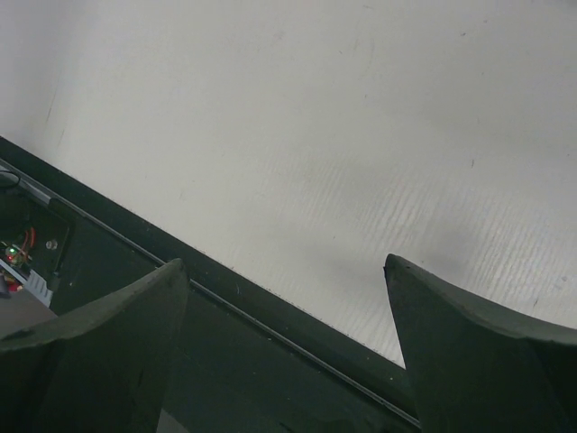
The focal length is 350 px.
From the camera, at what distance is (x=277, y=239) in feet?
1.069

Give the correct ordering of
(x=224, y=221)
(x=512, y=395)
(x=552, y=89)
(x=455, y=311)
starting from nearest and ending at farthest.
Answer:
(x=512, y=395) < (x=455, y=311) < (x=552, y=89) < (x=224, y=221)

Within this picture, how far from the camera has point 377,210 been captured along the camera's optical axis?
29.0 centimetres

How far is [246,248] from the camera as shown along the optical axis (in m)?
0.339

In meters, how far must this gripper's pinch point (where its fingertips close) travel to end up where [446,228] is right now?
0.171

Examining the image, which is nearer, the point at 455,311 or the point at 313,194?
the point at 455,311

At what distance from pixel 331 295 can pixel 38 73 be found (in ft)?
1.672

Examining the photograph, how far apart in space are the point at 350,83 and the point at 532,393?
28.7 cm

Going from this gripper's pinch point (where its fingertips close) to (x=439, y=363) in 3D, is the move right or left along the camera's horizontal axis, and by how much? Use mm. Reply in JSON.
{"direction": "right", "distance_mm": 42}

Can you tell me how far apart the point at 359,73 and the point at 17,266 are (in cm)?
50.7

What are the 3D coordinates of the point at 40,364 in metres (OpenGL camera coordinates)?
(-0.043, -0.025, -0.061)

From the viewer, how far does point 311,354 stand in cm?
30.9

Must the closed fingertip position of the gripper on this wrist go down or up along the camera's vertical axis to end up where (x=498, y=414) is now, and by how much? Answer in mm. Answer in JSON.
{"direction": "down", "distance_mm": 22}

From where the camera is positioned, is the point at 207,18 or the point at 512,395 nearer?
the point at 512,395

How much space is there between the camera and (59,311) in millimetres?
437

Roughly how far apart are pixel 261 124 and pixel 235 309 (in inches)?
7.10

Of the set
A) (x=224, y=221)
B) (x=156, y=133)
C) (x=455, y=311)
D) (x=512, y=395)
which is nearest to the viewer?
(x=512, y=395)

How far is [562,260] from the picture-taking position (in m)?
0.238

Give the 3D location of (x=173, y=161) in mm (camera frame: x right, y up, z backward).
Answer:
(-126, 65, -381)

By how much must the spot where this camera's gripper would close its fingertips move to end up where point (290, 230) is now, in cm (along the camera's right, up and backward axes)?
(0.2, 0.9, -17.1)

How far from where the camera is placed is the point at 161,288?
0.118m

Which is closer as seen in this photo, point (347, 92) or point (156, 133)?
point (347, 92)

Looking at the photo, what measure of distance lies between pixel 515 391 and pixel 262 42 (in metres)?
0.353

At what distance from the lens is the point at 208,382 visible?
1.123ft

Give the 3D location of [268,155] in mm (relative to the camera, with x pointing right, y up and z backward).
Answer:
(-20, 62, -334)

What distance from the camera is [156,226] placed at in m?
0.389

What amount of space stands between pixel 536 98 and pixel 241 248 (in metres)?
0.268
